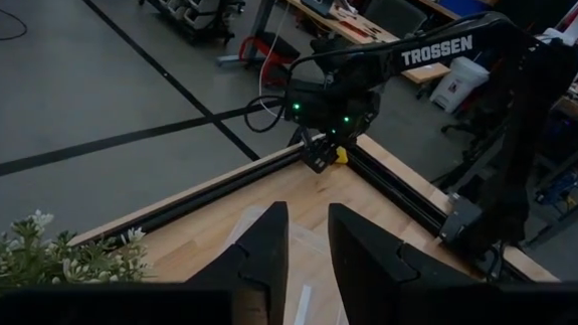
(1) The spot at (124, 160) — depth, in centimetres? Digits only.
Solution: 178.7
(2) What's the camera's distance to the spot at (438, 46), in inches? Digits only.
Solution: 18.4
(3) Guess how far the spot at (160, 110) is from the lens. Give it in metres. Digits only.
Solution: 2.254
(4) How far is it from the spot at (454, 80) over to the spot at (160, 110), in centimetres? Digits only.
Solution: 384.5
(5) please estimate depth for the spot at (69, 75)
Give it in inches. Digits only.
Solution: 85.2
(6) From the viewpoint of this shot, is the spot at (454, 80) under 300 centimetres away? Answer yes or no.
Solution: no
